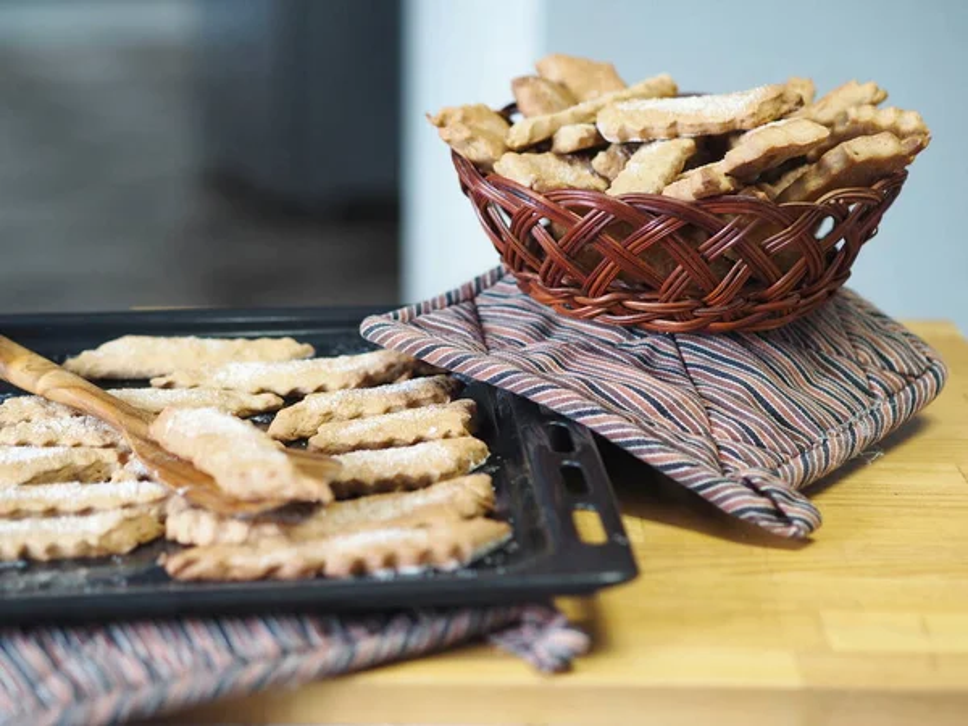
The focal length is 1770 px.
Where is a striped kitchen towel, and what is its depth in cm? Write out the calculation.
Location: (691, 389)
Edge pixels: (362, 331), (913, 413)
Size in the image = √((913 - 362)² + (413 - 331)²) = 557 px
Actual size ≈ 23.6 cm
Depth = focal length · actual size / size in the image = 1770 · 23.6 / 557 = 75.0 cm
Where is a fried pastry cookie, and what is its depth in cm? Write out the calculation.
Location: (344, 554)
Edge pixels: (166, 570), (509, 538)
Size in the image = √((509 - 166)² + (570 - 538)²) = 344 px
Actual size ≈ 12.1 cm
Depth = focal length · actual size / size in the image = 1770 · 12.1 / 344 = 62.3 cm
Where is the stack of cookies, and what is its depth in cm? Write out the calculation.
Location: (686, 136)
Edge pixels: (429, 116), (928, 141)
Size in the image = √((928 - 429)² + (141 - 116)²) = 500 px
Actual size ≈ 21.0 cm
Depth = focal length · actual size / size in the image = 1770 · 21.0 / 500 = 74.3 cm
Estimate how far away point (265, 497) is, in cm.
63.9
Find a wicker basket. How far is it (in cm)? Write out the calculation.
Location: (676, 250)
Edge pixels: (492, 241), (854, 257)
Size in the image = √((854 - 492)² + (257 - 241)²) = 362 px
Actual size ≈ 14.9 cm
Depth = focal length · actual size / size in the image = 1770 · 14.9 / 362 = 72.9 cm
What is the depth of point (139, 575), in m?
0.628
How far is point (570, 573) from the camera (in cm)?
61.3
